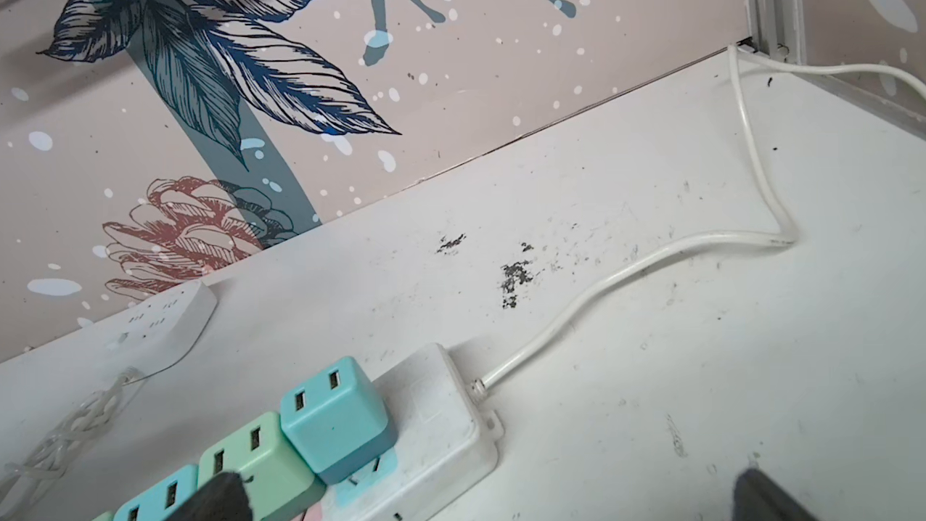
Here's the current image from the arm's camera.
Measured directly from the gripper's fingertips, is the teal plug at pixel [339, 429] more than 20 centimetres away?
No.

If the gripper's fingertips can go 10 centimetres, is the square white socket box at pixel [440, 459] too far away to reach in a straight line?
Yes.

